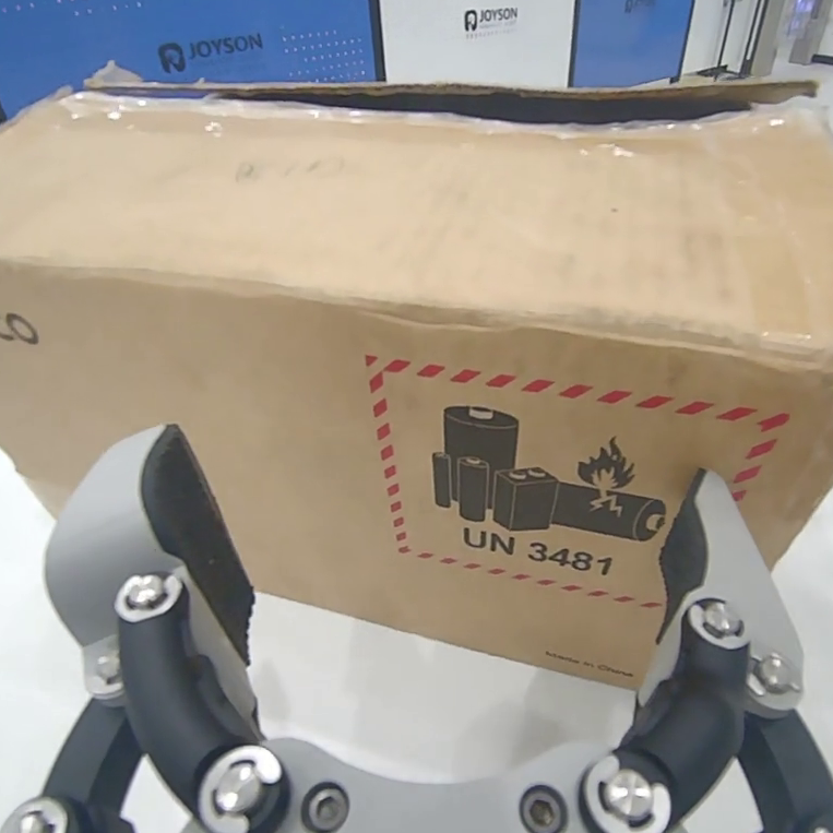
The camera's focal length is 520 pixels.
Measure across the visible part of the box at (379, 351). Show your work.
Actual span ≈ 20.3 cm
Edges: (378, 86), (381, 623)
Apparent span = √((381 - 378)² + (623 - 86)²) = 537 px
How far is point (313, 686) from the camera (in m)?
0.21
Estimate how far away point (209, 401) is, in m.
0.14
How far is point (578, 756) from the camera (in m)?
0.06
